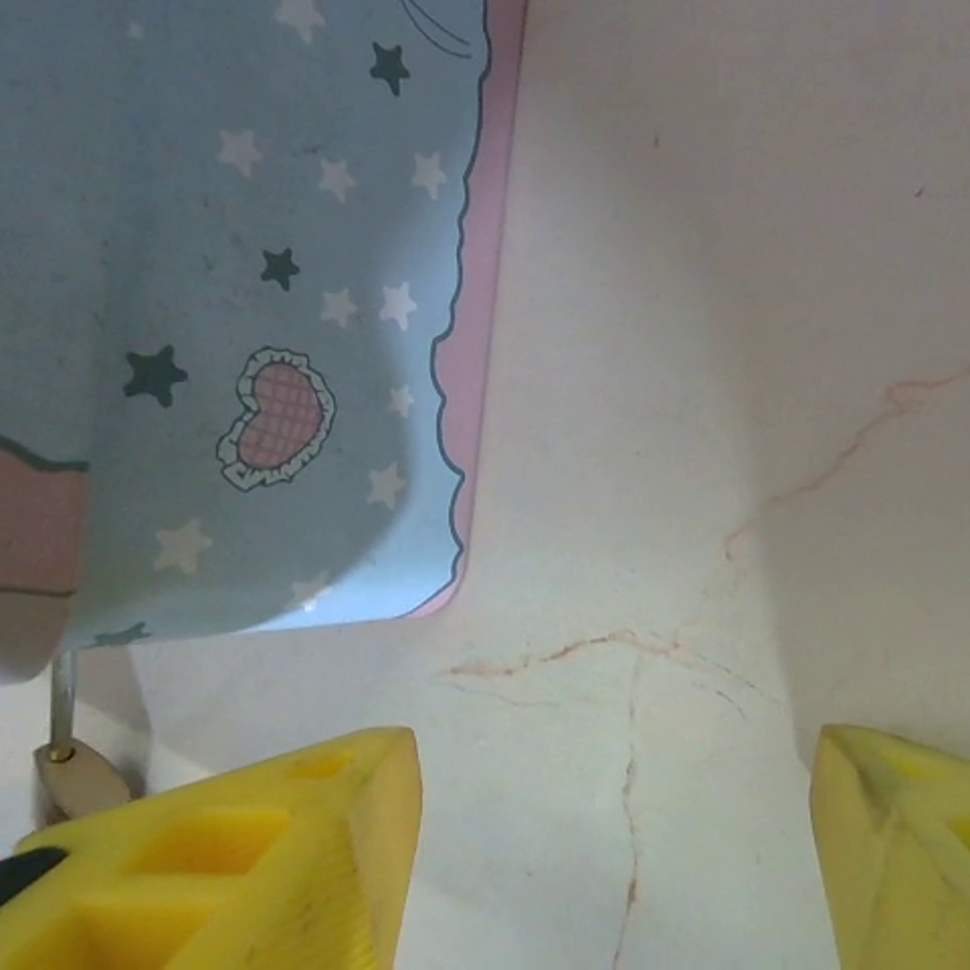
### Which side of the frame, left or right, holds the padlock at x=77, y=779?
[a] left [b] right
a

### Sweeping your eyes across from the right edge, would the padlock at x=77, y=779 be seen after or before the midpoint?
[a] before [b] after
b

